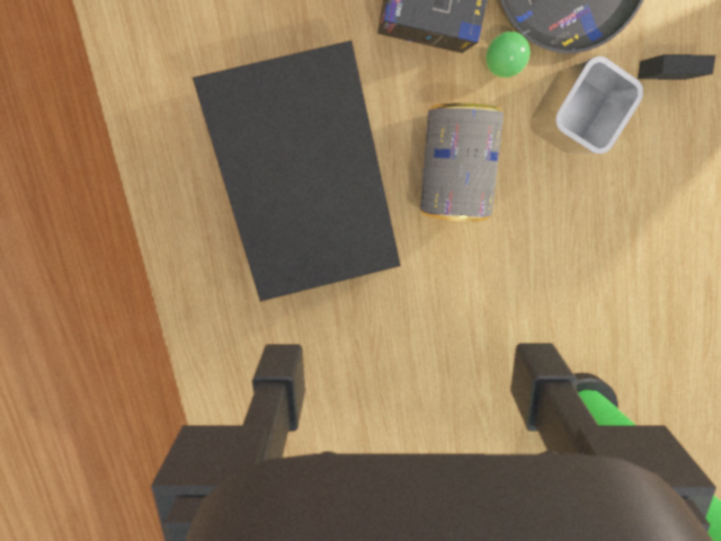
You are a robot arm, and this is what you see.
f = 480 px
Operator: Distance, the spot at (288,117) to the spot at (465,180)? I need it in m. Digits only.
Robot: 0.175
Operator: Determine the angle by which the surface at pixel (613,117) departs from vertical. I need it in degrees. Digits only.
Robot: 0
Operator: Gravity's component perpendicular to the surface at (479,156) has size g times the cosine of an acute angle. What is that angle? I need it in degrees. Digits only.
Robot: 11
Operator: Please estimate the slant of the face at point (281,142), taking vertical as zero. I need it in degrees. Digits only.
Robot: 90
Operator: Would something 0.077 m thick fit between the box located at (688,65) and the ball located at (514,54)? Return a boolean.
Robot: true
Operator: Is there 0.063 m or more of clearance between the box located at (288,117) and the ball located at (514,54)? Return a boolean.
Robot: true
